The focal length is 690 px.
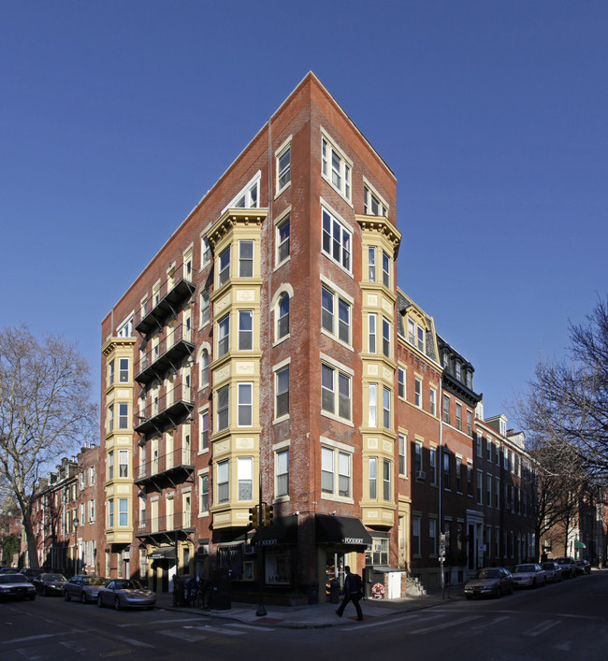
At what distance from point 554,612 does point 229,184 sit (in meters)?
25.4

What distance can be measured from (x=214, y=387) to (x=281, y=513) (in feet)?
24.3

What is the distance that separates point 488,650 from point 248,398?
57.2 feet

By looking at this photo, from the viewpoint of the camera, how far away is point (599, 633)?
17.5 meters

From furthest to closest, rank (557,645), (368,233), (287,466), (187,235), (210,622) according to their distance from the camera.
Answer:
(187,235) > (368,233) > (287,466) > (210,622) > (557,645)

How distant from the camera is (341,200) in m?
32.0

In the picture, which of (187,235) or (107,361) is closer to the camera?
(187,235)

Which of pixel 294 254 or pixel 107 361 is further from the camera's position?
pixel 107 361

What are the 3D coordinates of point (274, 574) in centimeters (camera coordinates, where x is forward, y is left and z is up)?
(2781, 119, -985)

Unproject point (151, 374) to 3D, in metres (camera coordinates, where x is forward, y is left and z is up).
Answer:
(43.00, 9.54, -2.74)

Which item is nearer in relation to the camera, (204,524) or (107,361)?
(204,524)

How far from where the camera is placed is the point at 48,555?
70375mm

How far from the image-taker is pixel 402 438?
35.8m

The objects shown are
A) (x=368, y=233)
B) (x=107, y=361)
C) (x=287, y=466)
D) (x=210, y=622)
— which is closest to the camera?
(x=210, y=622)

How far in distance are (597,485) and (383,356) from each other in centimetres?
1041

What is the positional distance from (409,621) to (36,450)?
3713 centimetres

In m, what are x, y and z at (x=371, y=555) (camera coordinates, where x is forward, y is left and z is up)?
(30.50, -3.00, -9.97)

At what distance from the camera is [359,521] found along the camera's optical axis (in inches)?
1142

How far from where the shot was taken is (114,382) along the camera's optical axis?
47.2 metres

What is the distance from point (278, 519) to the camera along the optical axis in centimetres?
2756

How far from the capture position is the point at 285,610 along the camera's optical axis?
25047 mm

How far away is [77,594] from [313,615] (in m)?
16.4

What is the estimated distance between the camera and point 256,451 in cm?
2975
